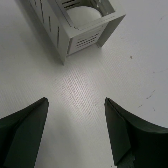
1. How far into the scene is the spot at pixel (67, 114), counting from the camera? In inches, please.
I'd estimate 11.9 inches.
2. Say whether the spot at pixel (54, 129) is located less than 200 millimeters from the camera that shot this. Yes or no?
no
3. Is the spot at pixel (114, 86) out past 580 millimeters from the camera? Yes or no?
no
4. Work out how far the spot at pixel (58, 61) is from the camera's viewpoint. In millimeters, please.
The spot at pixel (58, 61) sits about 321 millimeters away.
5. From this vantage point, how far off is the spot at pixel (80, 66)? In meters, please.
0.329 meters, roughly.
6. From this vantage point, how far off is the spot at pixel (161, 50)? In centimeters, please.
38.1 centimeters or so.
